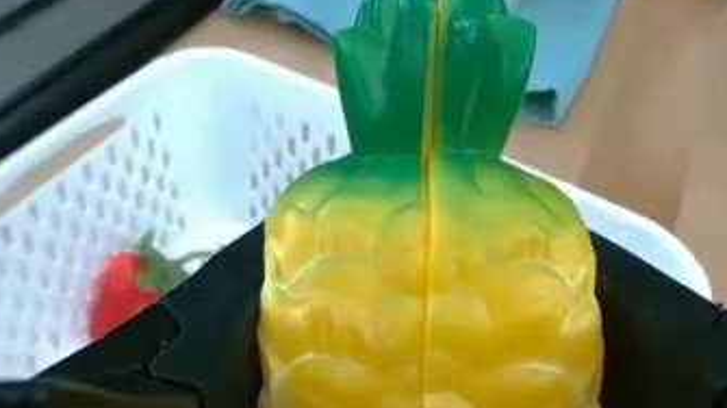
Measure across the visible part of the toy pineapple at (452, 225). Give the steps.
Real span ≈ 3.3 cm
Endpoints: (268, 225), (587, 225)
Span in pixels = 587 − 268 = 319 px
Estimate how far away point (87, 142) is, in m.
0.233
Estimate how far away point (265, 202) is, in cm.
28.3
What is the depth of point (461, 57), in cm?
7.6
